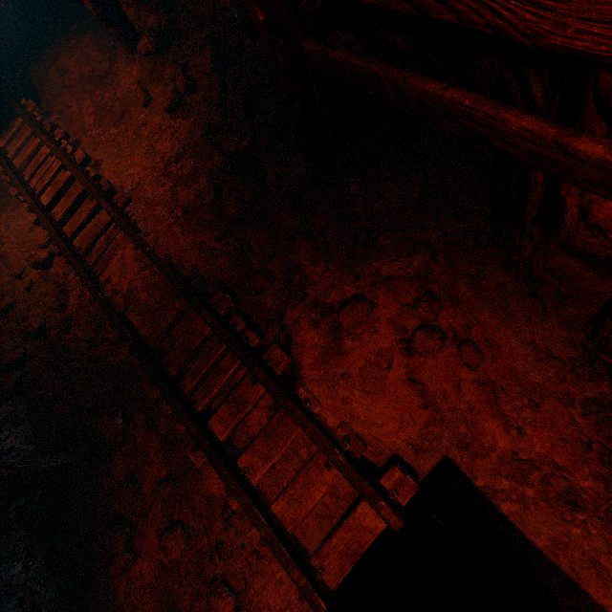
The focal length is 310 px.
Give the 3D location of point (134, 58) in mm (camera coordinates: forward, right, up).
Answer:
(4297, -2410, 3471)

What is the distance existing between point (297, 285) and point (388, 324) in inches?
35.1

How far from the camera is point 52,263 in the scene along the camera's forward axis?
3822mm

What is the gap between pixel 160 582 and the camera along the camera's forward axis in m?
2.46

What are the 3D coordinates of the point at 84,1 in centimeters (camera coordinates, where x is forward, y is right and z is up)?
(370, -268, 368)

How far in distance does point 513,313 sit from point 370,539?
1.78 metres

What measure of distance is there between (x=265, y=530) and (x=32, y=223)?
474cm

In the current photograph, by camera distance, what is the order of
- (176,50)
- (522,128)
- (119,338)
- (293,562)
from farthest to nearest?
(176,50)
(119,338)
(293,562)
(522,128)

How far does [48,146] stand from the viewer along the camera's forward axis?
4207 mm

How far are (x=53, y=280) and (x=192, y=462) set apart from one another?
2.89 meters

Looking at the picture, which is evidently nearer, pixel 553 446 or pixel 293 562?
pixel 553 446

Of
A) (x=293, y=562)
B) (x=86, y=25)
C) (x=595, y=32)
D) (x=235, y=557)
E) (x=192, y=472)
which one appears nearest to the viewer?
(x=595, y=32)

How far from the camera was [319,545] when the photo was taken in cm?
214

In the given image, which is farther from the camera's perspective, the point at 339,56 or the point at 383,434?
the point at 383,434

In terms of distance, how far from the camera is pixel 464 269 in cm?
228

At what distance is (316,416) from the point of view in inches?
88.3

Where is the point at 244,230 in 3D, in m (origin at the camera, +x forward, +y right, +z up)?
(3.08, -0.62, 0.76)

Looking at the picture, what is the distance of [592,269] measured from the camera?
1701 mm

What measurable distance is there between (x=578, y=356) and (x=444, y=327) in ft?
2.68

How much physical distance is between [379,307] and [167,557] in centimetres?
259

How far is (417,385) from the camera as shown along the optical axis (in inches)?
85.9

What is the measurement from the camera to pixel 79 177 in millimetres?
3797
